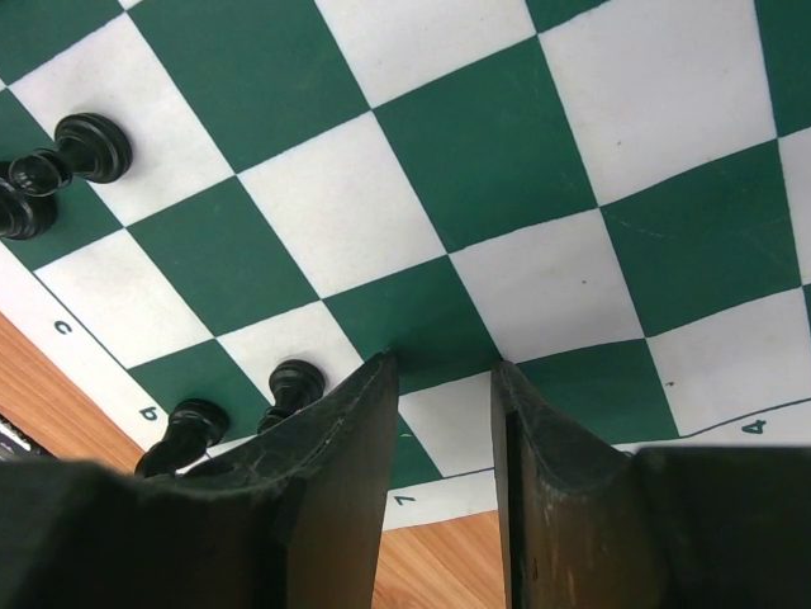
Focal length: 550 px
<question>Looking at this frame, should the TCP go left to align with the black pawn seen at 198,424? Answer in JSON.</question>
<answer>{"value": true}</answer>
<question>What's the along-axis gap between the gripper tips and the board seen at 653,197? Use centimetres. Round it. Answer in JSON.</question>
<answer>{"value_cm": 1}</answer>
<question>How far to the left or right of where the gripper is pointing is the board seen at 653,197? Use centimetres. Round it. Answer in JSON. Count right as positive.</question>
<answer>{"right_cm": 5}</answer>
